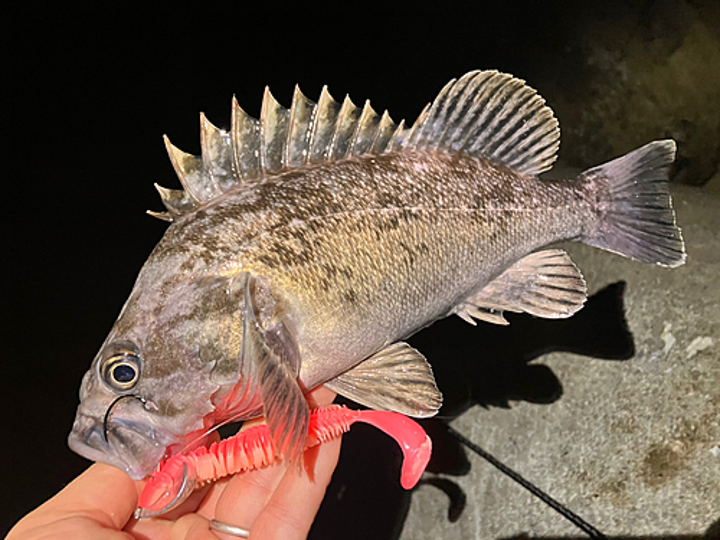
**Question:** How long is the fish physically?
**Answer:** 24.2cm

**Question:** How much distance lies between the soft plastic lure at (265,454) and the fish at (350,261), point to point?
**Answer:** 7.8cm

